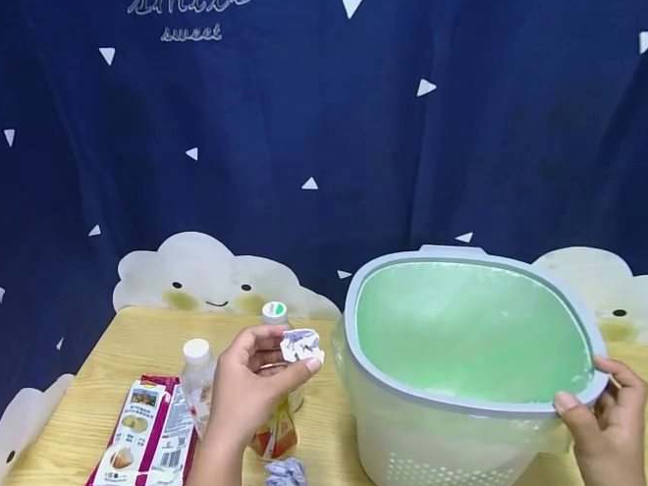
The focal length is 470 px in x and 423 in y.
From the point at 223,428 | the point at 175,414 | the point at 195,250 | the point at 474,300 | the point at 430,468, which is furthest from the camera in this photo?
the point at 195,250

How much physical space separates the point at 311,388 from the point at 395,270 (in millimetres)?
293

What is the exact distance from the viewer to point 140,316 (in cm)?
87.6

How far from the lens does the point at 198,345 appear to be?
1.776ft

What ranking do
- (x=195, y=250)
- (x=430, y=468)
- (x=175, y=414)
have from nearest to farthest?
1. (x=430, y=468)
2. (x=175, y=414)
3. (x=195, y=250)

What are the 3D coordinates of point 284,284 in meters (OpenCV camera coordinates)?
(-0.070, 0.081, 0.823)

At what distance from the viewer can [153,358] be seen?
2.570 ft

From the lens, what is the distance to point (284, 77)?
59.2 centimetres

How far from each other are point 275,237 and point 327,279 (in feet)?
0.431

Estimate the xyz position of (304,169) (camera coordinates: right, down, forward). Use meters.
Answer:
(-0.030, -0.115, 0.674)

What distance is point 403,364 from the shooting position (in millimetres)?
639

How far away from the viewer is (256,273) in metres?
0.816

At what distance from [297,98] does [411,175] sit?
19.5 cm

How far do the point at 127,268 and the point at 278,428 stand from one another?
0.448 meters

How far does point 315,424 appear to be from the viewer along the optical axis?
0.699 m

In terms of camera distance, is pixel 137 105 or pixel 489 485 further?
pixel 137 105

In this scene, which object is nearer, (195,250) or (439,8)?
(439,8)

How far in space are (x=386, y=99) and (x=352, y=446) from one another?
0.522 metres

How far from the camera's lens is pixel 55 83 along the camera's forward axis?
1.995 feet

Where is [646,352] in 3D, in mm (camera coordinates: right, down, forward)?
(550, 212, 881)

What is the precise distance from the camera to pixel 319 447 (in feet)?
2.177

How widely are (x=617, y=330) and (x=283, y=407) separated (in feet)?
1.974
